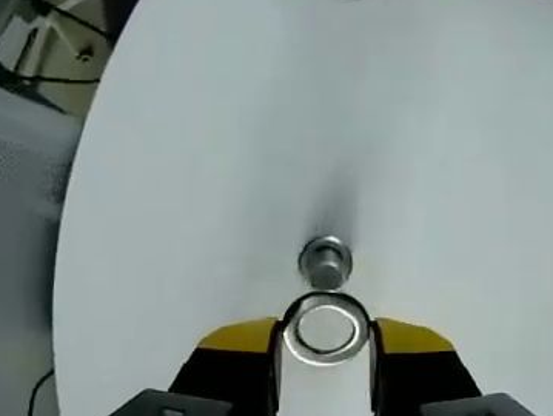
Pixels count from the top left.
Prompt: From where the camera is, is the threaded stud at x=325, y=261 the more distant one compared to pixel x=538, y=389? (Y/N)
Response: N

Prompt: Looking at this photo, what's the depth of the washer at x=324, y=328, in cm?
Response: roughly 23.5 cm

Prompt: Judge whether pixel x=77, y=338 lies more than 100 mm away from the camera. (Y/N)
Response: Y

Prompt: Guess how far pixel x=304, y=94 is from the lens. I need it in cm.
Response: roughly 24.2 cm

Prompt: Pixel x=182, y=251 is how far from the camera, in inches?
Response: roughly 9.9 in

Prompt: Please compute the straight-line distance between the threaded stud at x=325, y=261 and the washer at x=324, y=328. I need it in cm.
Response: roughly 9.2 cm

